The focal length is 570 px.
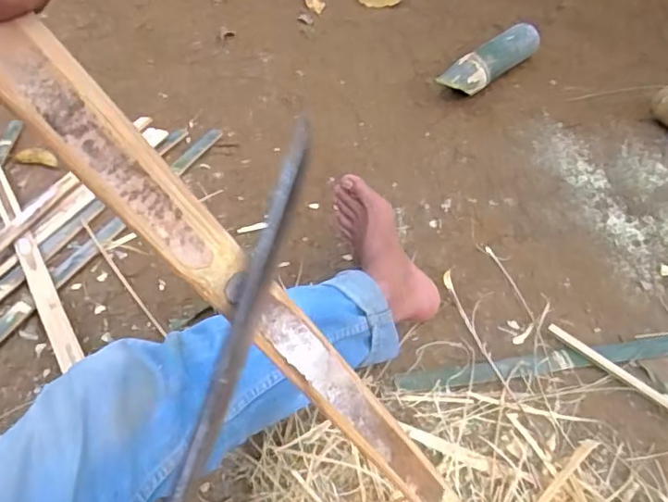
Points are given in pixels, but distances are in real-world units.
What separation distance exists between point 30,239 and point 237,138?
1.383 feet

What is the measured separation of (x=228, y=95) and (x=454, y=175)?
1.782 feet

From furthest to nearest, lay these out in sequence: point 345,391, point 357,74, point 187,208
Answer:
point 357,74 → point 345,391 → point 187,208

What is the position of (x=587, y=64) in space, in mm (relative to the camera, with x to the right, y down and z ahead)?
(562, -414, 1272)

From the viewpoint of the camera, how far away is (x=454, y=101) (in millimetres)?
1207

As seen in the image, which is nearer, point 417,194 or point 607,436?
point 607,436

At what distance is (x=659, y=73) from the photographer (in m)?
1.211

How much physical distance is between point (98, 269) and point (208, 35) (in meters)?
0.772

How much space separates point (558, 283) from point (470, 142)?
365mm

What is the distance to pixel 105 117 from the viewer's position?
10.55 inches

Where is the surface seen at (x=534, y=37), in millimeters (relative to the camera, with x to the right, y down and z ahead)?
(435, -463, 1243)

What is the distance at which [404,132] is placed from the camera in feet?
3.691

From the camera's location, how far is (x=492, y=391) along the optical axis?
72.3 cm

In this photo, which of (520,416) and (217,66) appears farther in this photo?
(217,66)

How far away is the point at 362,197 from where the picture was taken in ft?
2.748

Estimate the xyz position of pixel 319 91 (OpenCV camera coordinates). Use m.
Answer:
(-0.031, -0.347, 1.245)

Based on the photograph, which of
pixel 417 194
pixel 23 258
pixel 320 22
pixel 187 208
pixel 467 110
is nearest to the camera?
pixel 187 208

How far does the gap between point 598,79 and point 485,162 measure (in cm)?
39.6

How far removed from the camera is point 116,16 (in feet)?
5.068

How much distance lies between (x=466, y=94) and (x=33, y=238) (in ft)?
2.858

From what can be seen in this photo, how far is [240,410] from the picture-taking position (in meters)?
0.568

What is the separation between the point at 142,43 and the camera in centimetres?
143.2
